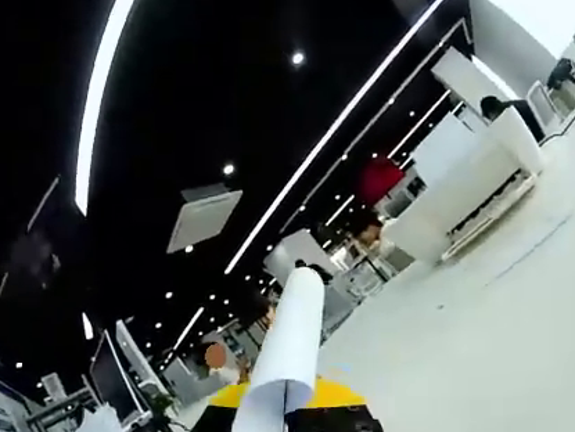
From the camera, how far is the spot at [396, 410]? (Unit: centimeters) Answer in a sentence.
The spot at [396, 410] is at a depth of 20.4 centimeters.
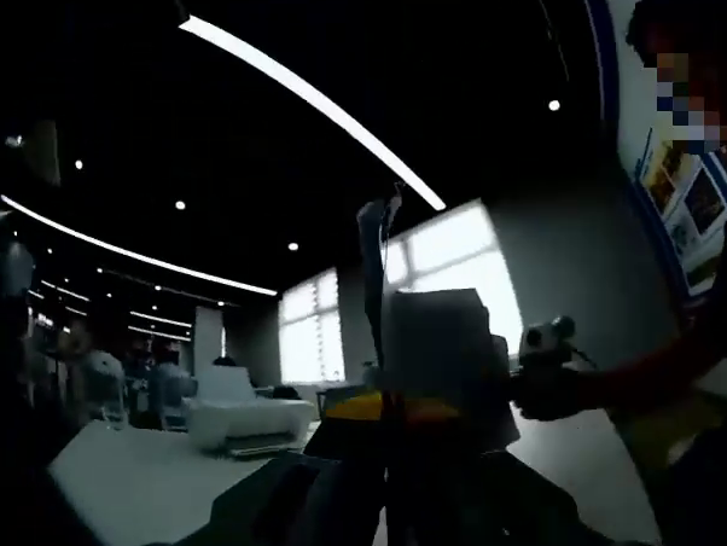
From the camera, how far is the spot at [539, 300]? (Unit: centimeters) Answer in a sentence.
The spot at [539, 300] is at a depth of 198.4 centimeters.
